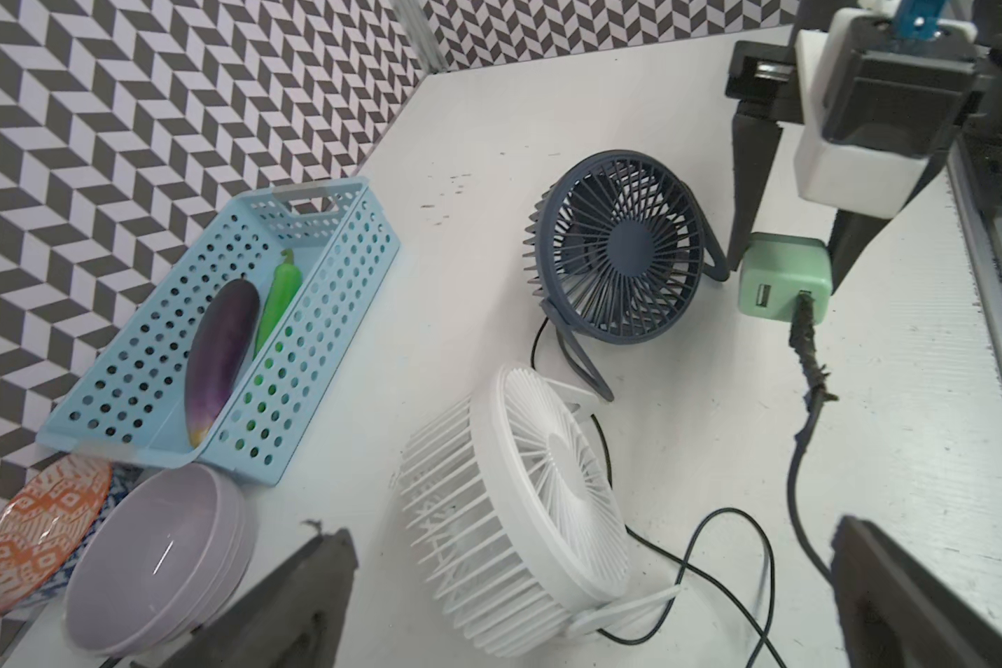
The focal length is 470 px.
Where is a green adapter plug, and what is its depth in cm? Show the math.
Position in the image: (786, 262)
Edges: (781, 320), (790, 235)
Apparent size = sqrt((790 - 781)^2 + (320 - 235)^2) = 85 px
Real size ≈ 4.1 cm
Depth = focal length * real size / apparent size = 470 * 4.1 / 85 = 22.7 cm
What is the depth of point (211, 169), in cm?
53.4
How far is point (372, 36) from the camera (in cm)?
74.6
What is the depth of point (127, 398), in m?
0.45
